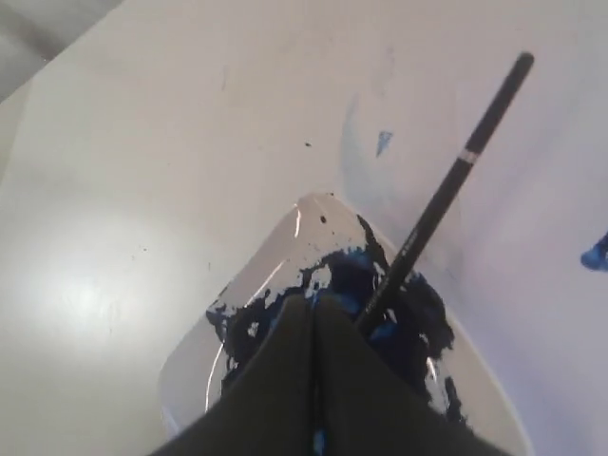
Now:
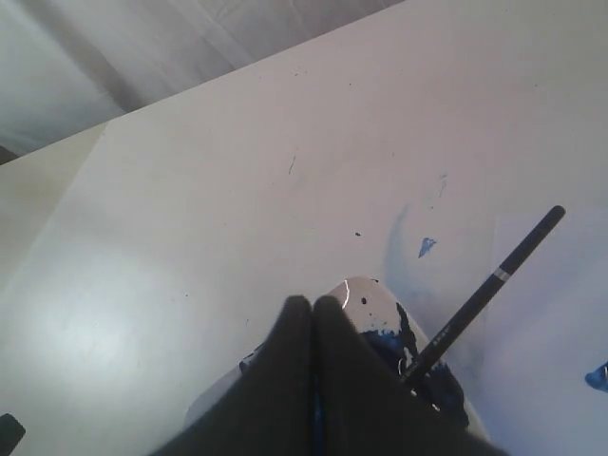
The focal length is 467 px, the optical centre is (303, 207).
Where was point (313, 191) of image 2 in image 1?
[252, 104]
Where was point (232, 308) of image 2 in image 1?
[191, 253]
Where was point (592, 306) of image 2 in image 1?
[579, 172]
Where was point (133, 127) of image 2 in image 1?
[58, 75]
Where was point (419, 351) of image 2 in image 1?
[389, 264]
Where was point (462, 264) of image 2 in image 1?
[424, 154]
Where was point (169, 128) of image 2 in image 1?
[94, 67]
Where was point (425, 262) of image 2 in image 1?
[384, 161]
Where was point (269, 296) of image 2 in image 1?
[226, 234]
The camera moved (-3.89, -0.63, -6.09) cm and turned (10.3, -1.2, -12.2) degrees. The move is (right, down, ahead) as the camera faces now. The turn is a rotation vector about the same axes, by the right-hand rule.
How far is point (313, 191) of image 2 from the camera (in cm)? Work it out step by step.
Match in image 1: (252, 104)
Lens distortion: small
Without the rotation = (252, 104) rotated by (-10.3, 1.2, 12.2) degrees = (276, 182)
Disparity in x = 276 - 313 = -37 px
Pixels from centre = 276 - 303 = -27 px
Depth = (focal length * move right - pixels from centre * move ahead) / disparity = (467 * (-3.89) - (-27) * (-6.09)) / (-37) = (-1816.63 - 164.43) / (-37) = -1981.06 / (-37) = 53.5 cm
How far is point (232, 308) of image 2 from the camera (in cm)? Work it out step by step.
Match in image 1: (191, 253)
Lens distortion: small
Without the rotation = (191, 253) rotated by (-10.3, 1.2, 12.2) degrees = (182, 314)
Disparity in x = 182 - 232 = -50 px
Pixels from centre = 182 - 303 = -121 px
Depth = (focal length * move right - pixels from centre * move ahead) / disparity = (467 * (-3.89) - (-121) * (-6.09)) / (-50) = (-1816.63 - 736.89) / (-50) = -2553.52 / (-50) = 51.1 cm
